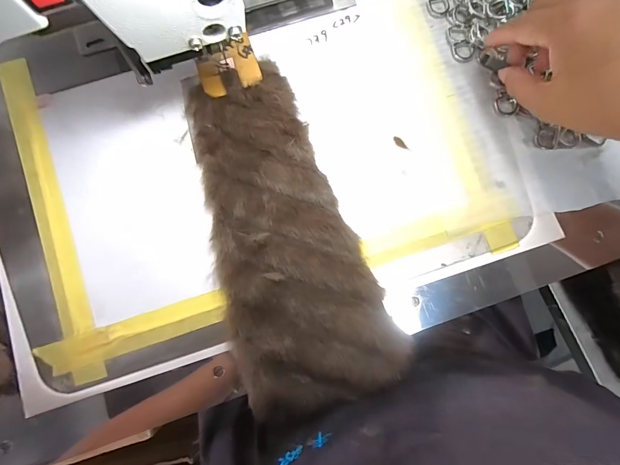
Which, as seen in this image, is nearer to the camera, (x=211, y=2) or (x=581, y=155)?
(x=211, y=2)

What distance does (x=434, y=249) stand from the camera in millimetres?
266

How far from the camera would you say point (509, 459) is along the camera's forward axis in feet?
0.487

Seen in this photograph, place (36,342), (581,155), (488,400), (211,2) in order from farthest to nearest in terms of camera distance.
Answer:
(581,155), (36,342), (488,400), (211,2)

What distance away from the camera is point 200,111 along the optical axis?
0.264m

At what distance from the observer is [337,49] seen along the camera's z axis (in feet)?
0.953

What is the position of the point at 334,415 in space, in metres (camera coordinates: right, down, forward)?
(0.018, 0.134, 0.244)

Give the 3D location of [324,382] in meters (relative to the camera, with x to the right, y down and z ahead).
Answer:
(0.010, 0.108, 0.239)

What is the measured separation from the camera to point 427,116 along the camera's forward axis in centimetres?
28.1

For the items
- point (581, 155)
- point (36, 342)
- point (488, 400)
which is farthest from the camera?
point (581, 155)

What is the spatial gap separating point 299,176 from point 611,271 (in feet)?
1.505

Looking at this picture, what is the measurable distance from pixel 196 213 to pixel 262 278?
77mm

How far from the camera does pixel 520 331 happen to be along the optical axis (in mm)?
435

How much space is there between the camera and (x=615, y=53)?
7.53 inches

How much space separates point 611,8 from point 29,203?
1.351 ft

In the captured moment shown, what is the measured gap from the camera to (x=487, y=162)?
10.90 inches

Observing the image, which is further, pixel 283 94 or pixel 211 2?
pixel 283 94

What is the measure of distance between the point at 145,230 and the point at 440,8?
1.045 ft

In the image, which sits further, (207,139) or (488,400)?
(207,139)

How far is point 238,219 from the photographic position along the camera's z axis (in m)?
0.253

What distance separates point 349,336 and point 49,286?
0.757 ft

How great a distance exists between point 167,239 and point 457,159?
24.6 cm

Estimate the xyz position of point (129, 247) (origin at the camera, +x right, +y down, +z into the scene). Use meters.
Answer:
(-0.143, 0.012, 0.260)
